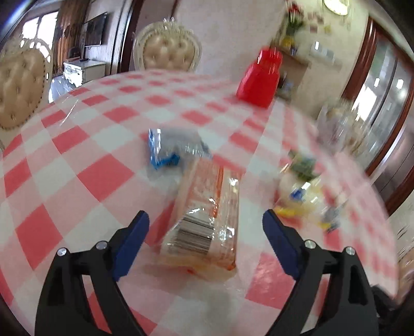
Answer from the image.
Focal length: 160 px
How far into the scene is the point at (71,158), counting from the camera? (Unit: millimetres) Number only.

155

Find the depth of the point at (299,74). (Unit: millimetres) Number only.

1048

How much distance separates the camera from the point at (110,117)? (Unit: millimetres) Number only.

245

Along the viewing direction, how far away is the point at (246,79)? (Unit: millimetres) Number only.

485

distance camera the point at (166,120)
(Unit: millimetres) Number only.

285

